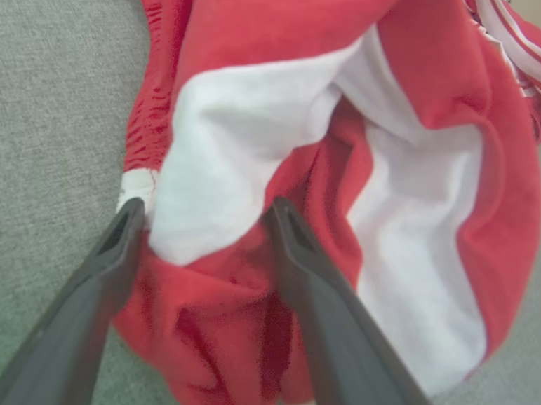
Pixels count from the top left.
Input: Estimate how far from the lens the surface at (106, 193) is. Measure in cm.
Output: 10.8 centimetres
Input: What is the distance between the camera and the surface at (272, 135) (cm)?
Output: 8.1 centimetres
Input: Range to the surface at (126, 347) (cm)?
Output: 9.5 centimetres
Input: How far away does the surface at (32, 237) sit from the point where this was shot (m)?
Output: 0.091 metres
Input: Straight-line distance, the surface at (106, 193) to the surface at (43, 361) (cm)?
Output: 6.5 centimetres
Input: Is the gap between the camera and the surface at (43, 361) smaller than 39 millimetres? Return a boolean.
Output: False
